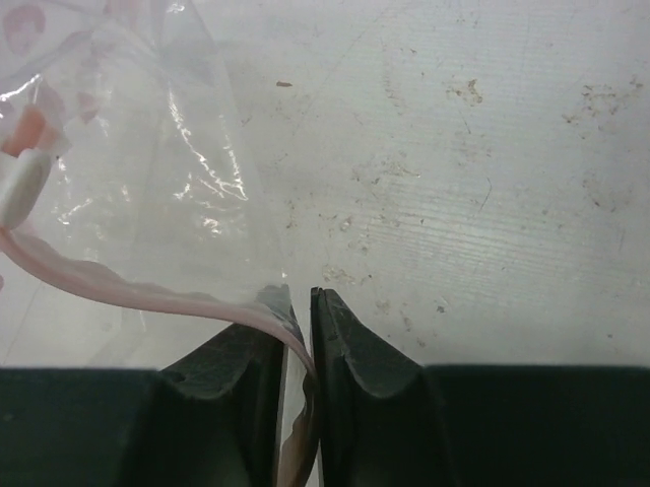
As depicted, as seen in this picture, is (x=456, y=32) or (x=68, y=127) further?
(x=68, y=127)

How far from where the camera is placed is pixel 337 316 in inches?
4.45

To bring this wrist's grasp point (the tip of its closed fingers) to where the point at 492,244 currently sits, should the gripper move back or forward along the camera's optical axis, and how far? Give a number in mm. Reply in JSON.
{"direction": "forward", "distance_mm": 96}

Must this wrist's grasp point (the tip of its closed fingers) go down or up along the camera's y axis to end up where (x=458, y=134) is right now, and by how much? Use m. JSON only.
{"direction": "up", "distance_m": 0.082}

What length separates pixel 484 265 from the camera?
24.5 cm

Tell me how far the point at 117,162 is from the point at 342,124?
0.20 m

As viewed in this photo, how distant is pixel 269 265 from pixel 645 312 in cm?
20.8

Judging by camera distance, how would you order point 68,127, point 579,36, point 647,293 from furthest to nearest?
point 68,127, point 579,36, point 647,293

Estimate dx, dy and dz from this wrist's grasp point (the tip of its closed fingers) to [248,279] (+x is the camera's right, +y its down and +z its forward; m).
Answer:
(-0.044, 0.007, 0.151)

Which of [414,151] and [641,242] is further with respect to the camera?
[414,151]

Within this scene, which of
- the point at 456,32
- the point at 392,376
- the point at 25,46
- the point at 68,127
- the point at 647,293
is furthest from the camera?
the point at 25,46

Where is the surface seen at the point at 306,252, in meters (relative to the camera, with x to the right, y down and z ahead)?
(-0.012, 0.006, 0.286)

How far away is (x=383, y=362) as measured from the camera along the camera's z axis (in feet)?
0.27

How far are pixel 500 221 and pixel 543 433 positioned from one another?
23.0cm

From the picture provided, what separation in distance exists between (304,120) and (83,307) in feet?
0.78

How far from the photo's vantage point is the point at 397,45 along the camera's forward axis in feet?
0.92

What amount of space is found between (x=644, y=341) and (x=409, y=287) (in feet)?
0.38

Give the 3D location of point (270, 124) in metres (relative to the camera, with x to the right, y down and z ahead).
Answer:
(-0.038, -0.084, 0.307)

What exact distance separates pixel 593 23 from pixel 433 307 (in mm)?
176

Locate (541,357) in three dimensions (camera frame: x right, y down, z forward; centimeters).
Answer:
(11.1, 5.9, 23.0)

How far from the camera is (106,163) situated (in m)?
0.37

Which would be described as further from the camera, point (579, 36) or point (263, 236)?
point (263, 236)

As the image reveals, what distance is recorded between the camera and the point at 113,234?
1.150ft

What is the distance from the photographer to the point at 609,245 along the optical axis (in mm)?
225

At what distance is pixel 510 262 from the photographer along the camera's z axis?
0.24 m

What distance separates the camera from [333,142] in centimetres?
28.8

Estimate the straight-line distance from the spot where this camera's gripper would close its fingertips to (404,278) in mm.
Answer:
125
